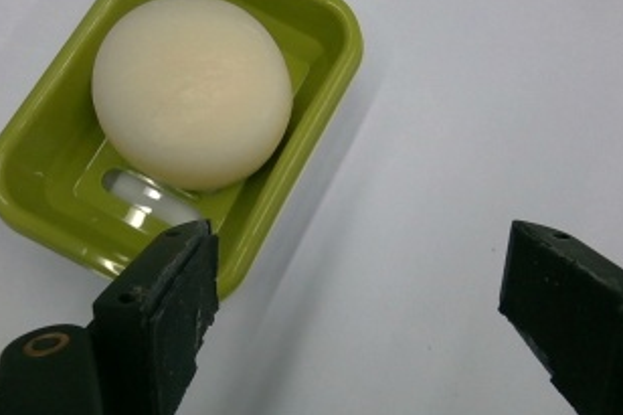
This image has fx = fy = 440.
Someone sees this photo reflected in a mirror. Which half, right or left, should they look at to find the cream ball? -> Right
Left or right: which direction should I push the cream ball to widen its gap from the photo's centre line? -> Left
